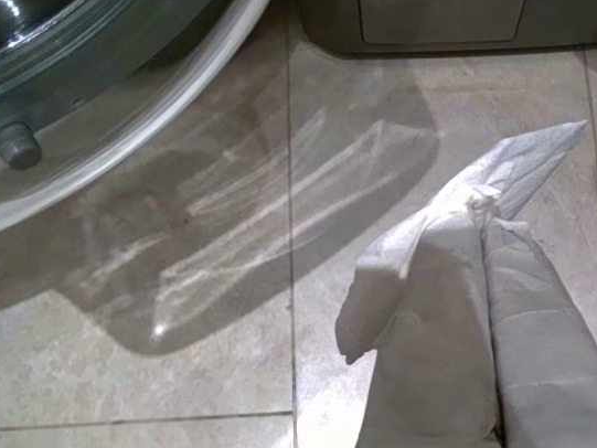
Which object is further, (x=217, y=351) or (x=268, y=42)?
(x=268, y=42)

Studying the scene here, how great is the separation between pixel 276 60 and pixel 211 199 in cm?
18.0

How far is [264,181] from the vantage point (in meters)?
0.804

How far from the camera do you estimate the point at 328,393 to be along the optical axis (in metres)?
0.726

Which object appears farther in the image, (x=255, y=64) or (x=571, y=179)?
(x=255, y=64)

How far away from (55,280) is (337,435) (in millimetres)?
340

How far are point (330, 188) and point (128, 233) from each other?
22.2 centimetres

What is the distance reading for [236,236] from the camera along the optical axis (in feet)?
2.587

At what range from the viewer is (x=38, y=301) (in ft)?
2.610

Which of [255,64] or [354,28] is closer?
[354,28]

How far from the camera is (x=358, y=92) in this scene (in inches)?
32.32

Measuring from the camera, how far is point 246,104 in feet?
2.736

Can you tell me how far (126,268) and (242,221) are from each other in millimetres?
131

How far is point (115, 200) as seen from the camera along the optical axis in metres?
0.819

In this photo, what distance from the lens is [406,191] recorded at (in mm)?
779

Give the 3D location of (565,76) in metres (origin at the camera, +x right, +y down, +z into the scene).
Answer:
(0.305, -0.171, 0.795)

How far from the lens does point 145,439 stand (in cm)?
73.7

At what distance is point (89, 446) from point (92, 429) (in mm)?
16

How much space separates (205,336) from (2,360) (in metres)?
0.209

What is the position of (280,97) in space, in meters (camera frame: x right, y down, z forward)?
(-0.018, -0.142, 0.831)

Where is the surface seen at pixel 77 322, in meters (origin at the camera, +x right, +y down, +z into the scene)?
(-0.227, 0.104, 0.783)
